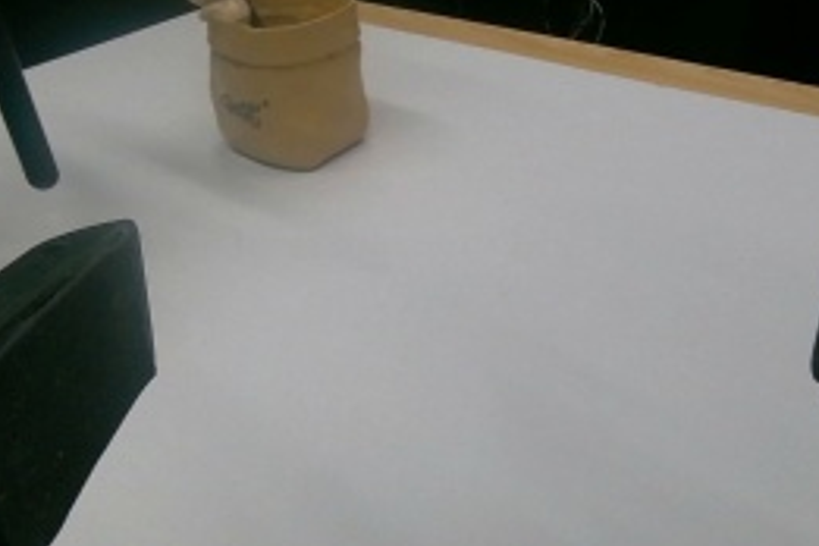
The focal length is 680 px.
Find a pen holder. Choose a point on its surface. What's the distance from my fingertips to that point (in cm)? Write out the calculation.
Where the fingertips would meet: pixel (473, 256), depth ≈ 11.2 cm
Pen holder: pixel (283, 83), depth ≈ 32.4 cm
Ahead = object depth − fingertip depth = 32.4 − 11.2 = 21.2 cm
Right of the fingertips ≈ -7.3 cm
Down from the fingertips ≈ -7.0 cm
Total distance = √(ahead² + right² + down²) = √(21.2² + (-7.3)² + (-7.0)²) = 23.5 cm
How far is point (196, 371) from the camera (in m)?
0.24
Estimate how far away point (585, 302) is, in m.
0.26
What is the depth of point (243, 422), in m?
0.22
